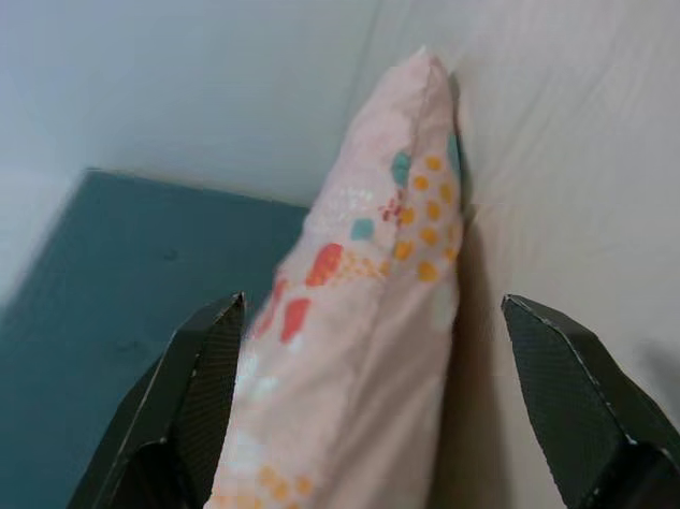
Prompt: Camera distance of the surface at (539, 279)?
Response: The surface at (539, 279) sits about 22.4cm away.

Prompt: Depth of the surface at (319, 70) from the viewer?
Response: Approximately 83.6cm.

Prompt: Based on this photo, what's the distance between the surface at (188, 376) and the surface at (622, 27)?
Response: My estimate is 22.4cm.

